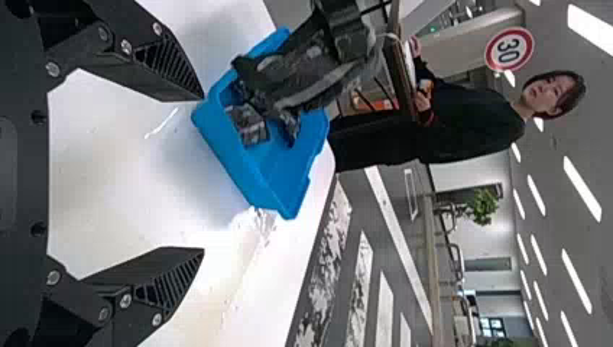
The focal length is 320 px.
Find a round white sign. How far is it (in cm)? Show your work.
Location: (511, 48)
Endpoints: (508, 28), (508, 70)
Size in the image = 70 - 28 = 42 px
True size ≈ 39.8 cm
Depth = focal length × true size / size in the image = 320 × 39.8 / 42 = 303.2 cm
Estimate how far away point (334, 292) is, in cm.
251.8
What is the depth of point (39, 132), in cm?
9.2
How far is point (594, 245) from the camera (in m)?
4.622
